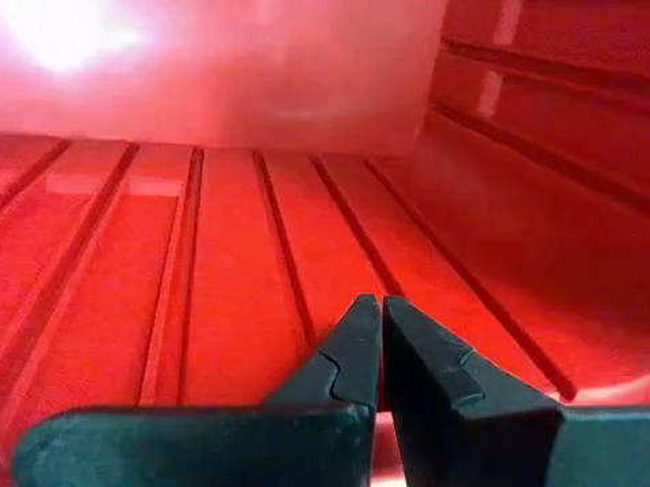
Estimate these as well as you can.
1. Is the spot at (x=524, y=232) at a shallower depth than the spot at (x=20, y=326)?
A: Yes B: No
B
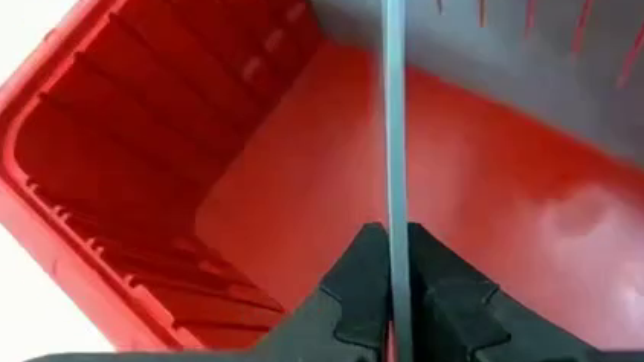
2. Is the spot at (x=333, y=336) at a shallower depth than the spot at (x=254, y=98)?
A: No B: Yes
B
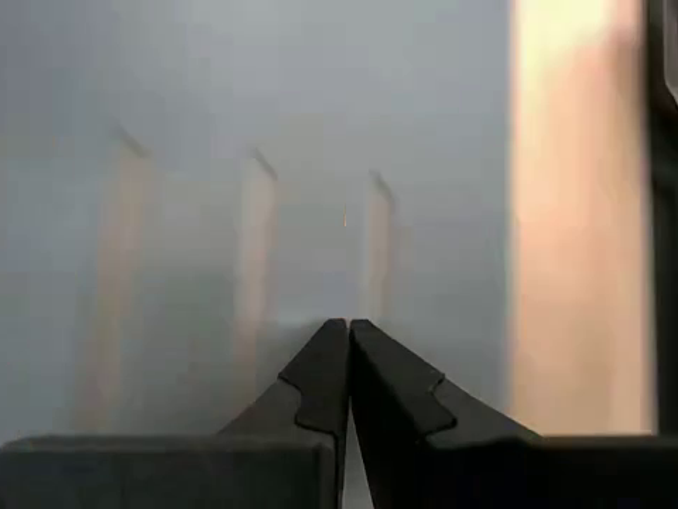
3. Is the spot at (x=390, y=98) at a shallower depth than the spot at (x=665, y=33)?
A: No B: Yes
B
